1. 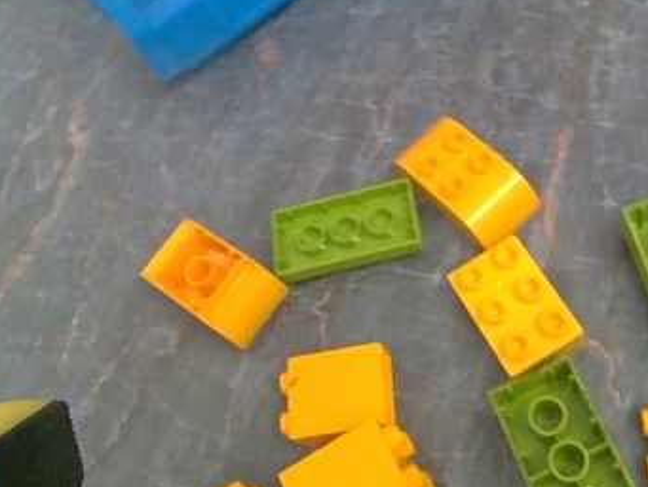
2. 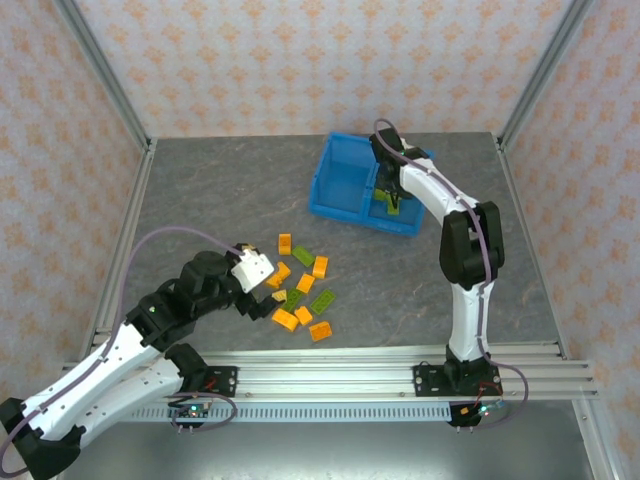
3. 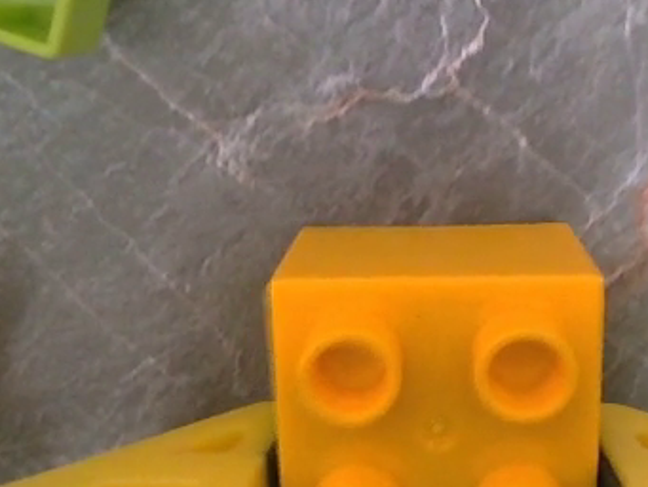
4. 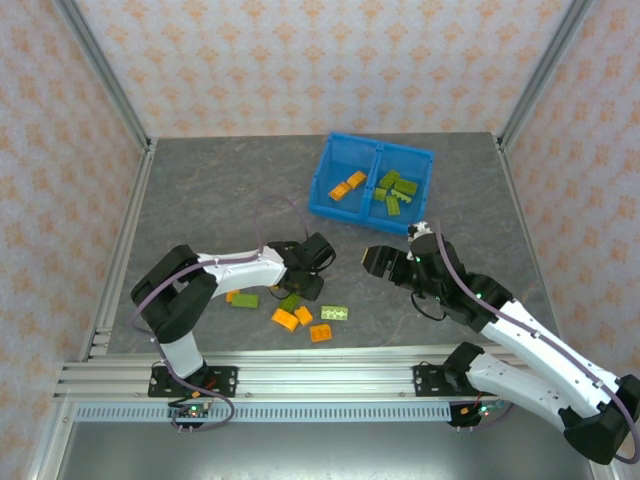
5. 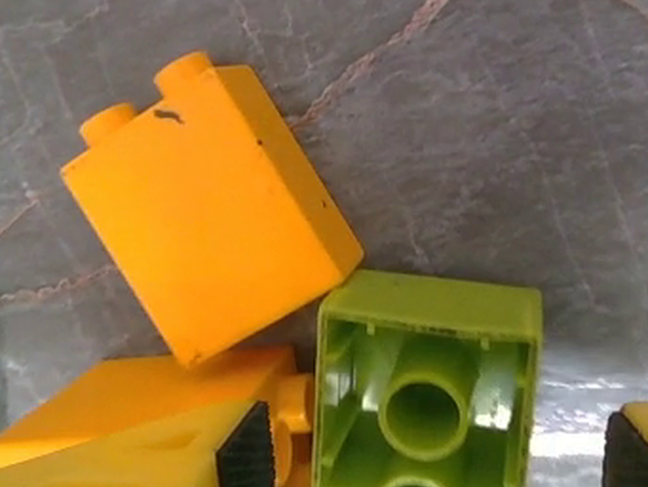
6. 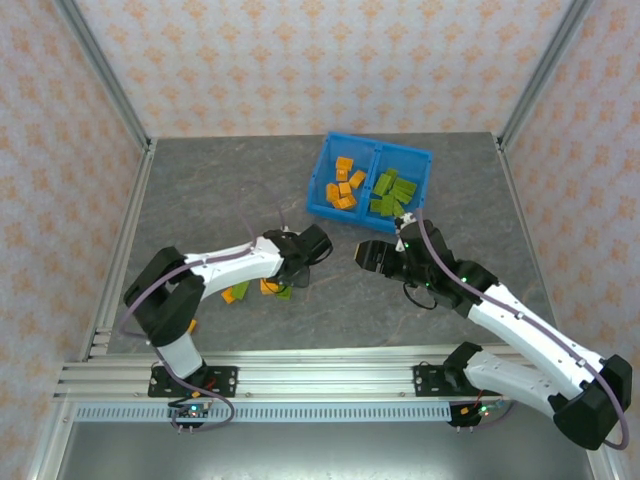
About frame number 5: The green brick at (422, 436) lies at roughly 113 millimeters from the camera.
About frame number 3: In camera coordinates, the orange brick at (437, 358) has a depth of 71 millimeters.
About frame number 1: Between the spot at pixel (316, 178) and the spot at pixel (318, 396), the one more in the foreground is the spot at pixel (318, 396).
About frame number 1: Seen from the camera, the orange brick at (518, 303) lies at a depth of 279 millimeters.
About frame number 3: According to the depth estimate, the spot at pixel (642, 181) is 83 millimeters from the camera.
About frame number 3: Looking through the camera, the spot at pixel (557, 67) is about 81 millimeters away.
